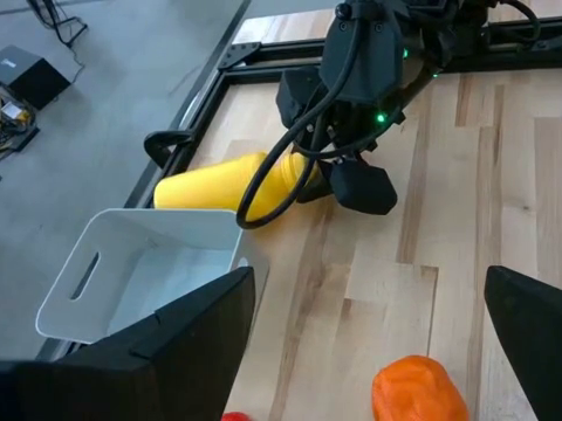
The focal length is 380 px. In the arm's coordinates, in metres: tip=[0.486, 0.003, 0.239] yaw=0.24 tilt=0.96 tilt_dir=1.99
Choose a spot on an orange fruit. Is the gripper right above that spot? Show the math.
Orange fruit: pixel (419, 390)
Where the gripper would land: (422, 387)
Offset right in the image ≈ -0.002 m
Offset up in the image ≈ -0.001 m
Image right, in the arm's axes = (cos(yaw), sin(yaw)) = (cos(0.24), sin(0.24)) = (0.971, 0.238)
Image up, in the arm's axes = (-sin(yaw), cos(yaw)) = (-0.238, 0.971)
Move = offset right * image right + offset up * image up = -0.002 * (0.971, 0.238) + (-0.001) * (-0.238, 0.971) = (-0.002, -0.001) m
New position = tip + move = (0.486, 0.003) + (-0.002, -0.001) = (0.484, 0.002) m
Distance to move = sqrt((-0.002)^2 + (-0.001)^2) = 0.002 m
Lined up (within 0.02 m)? 0.002 < 0.02, so yes
